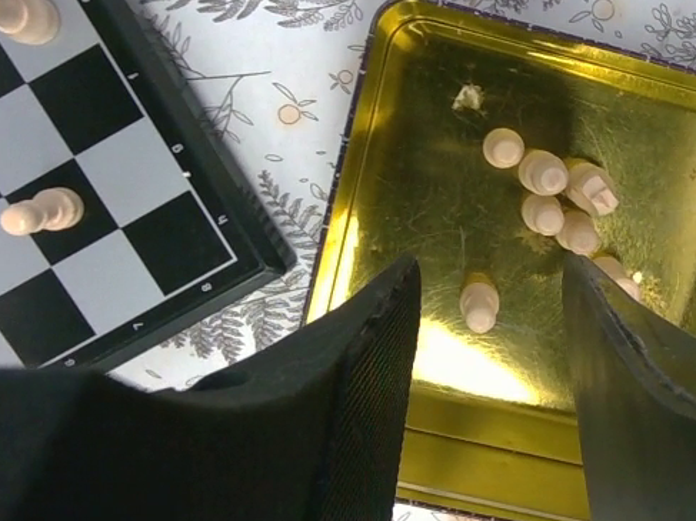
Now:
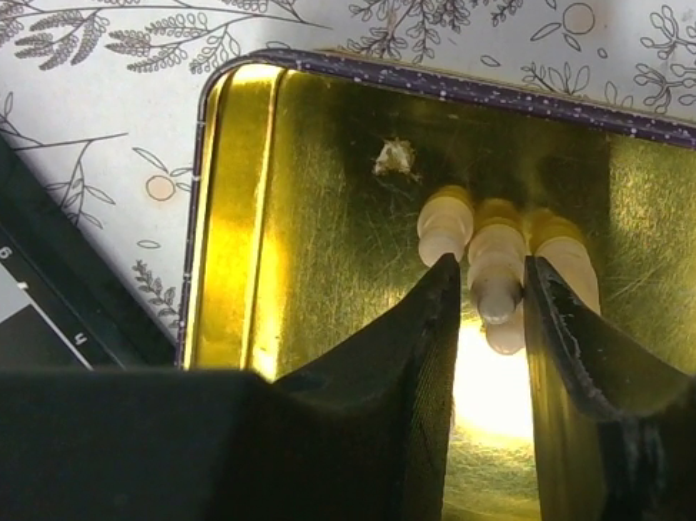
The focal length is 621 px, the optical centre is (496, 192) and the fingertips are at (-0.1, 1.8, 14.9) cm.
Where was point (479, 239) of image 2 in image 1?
[527, 159]
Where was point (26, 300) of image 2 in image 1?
[187, 186]
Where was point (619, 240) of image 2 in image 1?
[627, 169]
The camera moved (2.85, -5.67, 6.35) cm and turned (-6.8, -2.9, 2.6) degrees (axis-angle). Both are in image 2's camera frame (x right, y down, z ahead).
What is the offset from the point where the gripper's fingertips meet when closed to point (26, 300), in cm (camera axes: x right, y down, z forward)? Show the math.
In image 1: (187, 186)
Lens distortion: small
Corrected for the turn = (187, 186) rotated by (6.8, 2.9, -2.6) degrees = (222, 126)
Disparity in x = 222 - 26 = 196 px
Pixels from centre = 222 - 496 = -274 px
Depth = (focal length · move right - pixels from centre · move ahead) / disparity = (621 · 2.85 - (-274) · 6.35) / 196 = (1769.85 - (-1739.9)) / 196 = 3509.75 / 196 = 17.9 cm
Right of the camera ≈ -13.8 cm
Down from the camera ≈ 3.2 cm
Offset = (right, down, depth) - fingertips = (-13.8, 3.2, 17.9) - (-0.1, 1.8, 14.9) = (-13.7, 1.4, 3.0) cm
If I closed now, would that point be between the fingertips? no
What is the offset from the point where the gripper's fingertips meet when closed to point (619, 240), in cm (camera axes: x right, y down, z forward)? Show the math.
In image 1: (627, 169)
Lens distortion: small
Corrected for the turn = (627, 169) rotated by (6.8, 2.9, -2.6) degrees = (659, 87)
Disparity in y = 87 - 240 = -153 px
Pixels from centre = 87 - 192 = -105 px
Depth = (focal length · move down - pixels from centre · move ahead) / disparity = (621 · (-5.67) - (-105) · 6.35) / (-153) = (-3521.07 - (-666.75)) / (-153) = -2854.32 / (-153) = 18.7 cm
Right of the camera = (x - centre x) · depth / focal length = (619 - 496) · 18.7 / 621 = 3.7 cm
Down from the camera = (y - centre y) · depth / focal length = (240 - 192) · 18.7 / 621 = 1.4 cm
Offset = (right, down, depth) - fingertips = (3.7, 1.4, 18.7) - (-0.1, 1.8, 14.9) = (3.8, -0.4, 3.8) cm
If I closed now, would that point be between the fingertips? no
